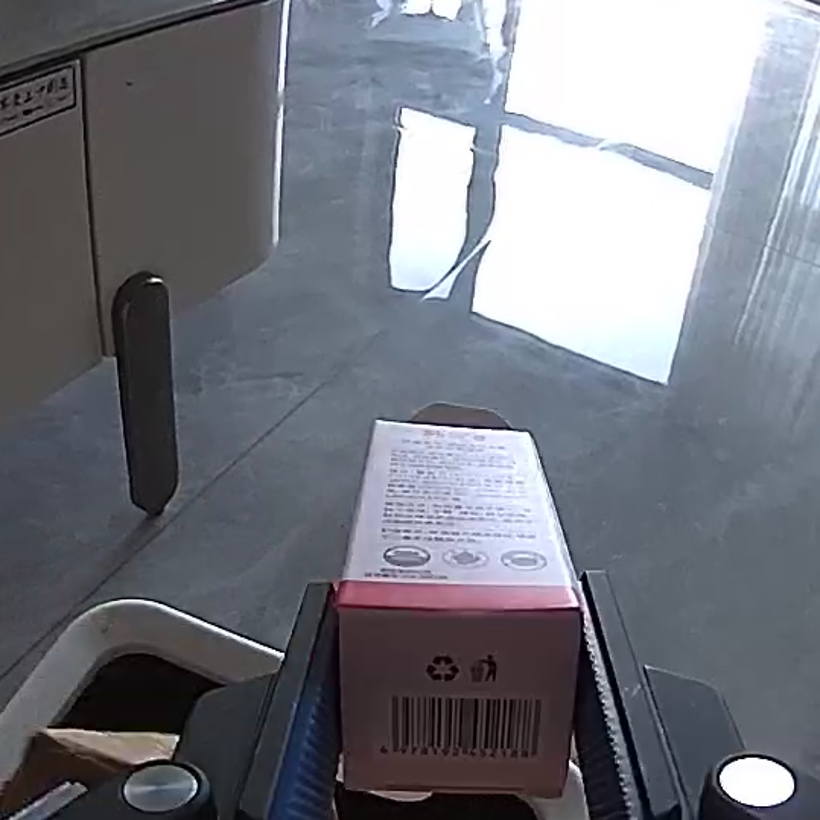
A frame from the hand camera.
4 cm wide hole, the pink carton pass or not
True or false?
true
